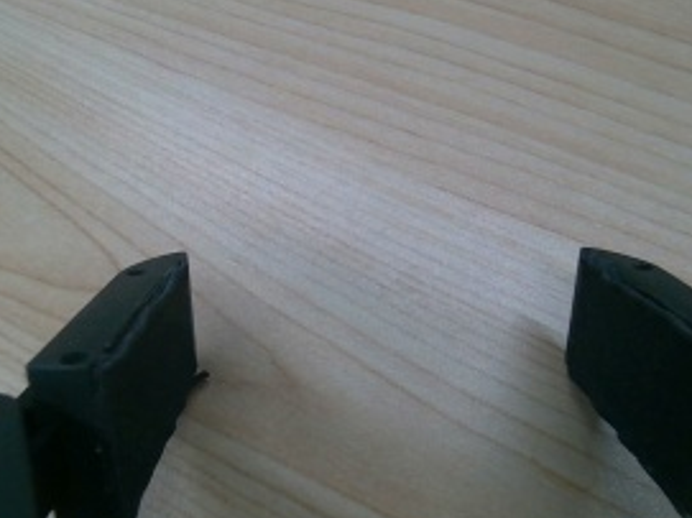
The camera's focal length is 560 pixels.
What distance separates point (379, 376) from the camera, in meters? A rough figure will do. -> 0.10 meters
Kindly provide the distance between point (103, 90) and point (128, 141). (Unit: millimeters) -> 19 millimeters
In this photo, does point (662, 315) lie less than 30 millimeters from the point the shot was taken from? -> no
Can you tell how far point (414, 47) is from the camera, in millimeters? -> 146 millimeters
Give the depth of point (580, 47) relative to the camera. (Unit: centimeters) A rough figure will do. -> 15 centimeters
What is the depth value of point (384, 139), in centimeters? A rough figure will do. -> 13 centimeters
